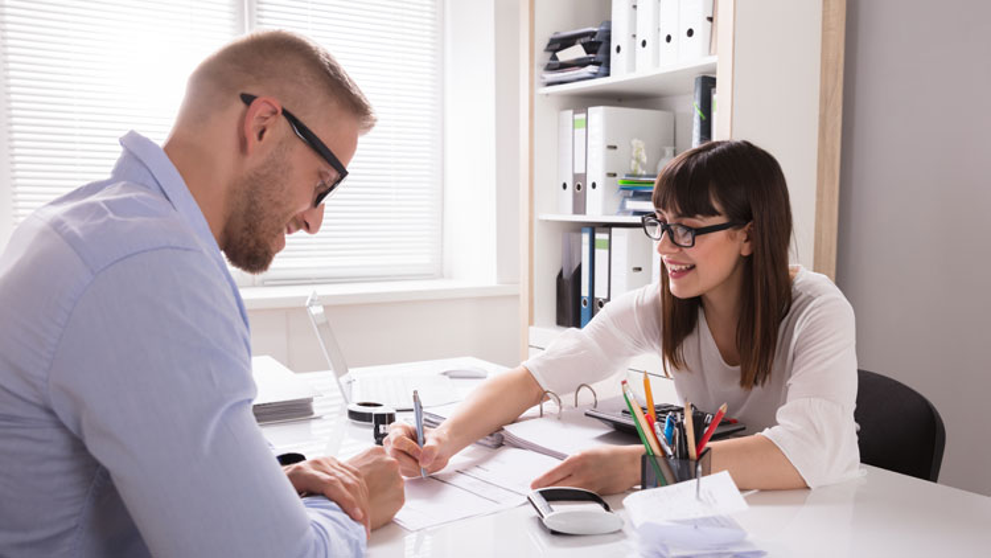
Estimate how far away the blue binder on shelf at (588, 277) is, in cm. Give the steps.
Edge pixels: (587, 227), (586, 325)
True size across the line of sight ≈ 34.9 cm
Size in pixels = √((587 - 586)² + (325 - 227)²) = 98 px
Focal length ≈ 780 px
Distance from the camera = focal length · true size / size in pixels = 780 · 34.9 / 98 = 277.8 cm
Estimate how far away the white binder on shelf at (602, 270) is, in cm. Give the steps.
Edge pixels: (602, 227), (601, 308)
True size across the line of sight ≈ 28.2 cm
Size in pixels = √((602 - 601)² + (308 - 227)²) = 81 px
Distance from the camera = focal length · true size / size in pixels = 780 · 28.2 / 81 = 271.6 cm
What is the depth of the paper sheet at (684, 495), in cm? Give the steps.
Edge pixels: (627, 517), (740, 491)
True size across the line of sight ≈ 14.0 cm
Size in pixels = √((740 - 627)² + (517 - 491)²) = 116 px
Distance from the camera = focal length · true size / size in pixels = 780 · 14.0 / 116 = 94.1 cm
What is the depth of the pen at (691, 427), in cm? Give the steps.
Edge pixels: (686, 401), (693, 460)
True size across the line of sight ≈ 7.6 cm
Size in pixels = √((693 - 686)² + (460 - 401)²) = 59 px
Distance from the camera = focal length · true size / size in pixels = 780 · 7.6 / 59 = 100.5 cm
